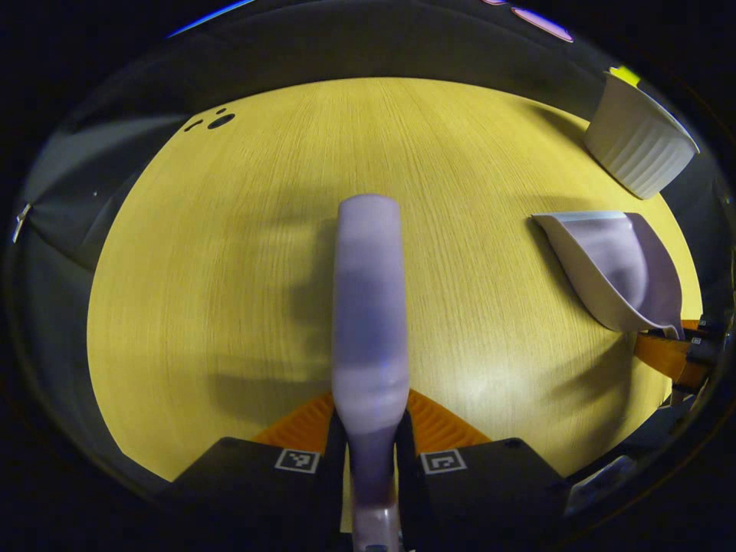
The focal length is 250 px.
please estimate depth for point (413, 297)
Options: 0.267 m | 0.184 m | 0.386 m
0.184 m

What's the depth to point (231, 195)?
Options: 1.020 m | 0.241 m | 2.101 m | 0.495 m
0.241 m

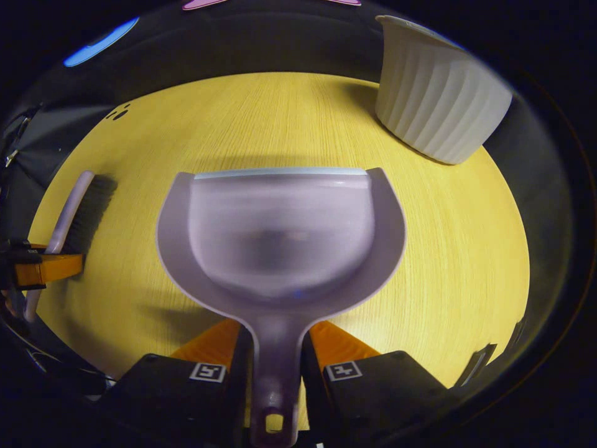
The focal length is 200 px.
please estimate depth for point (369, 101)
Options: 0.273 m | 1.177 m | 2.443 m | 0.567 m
0.273 m

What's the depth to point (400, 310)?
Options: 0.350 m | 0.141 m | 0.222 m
0.141 m

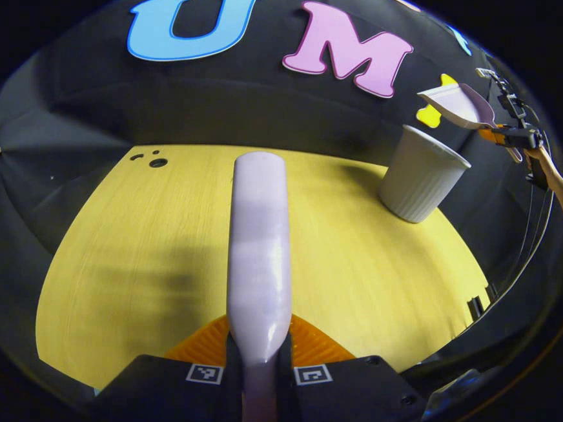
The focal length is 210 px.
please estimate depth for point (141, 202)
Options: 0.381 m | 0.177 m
0.381 m

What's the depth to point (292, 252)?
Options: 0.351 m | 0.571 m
0.351 m

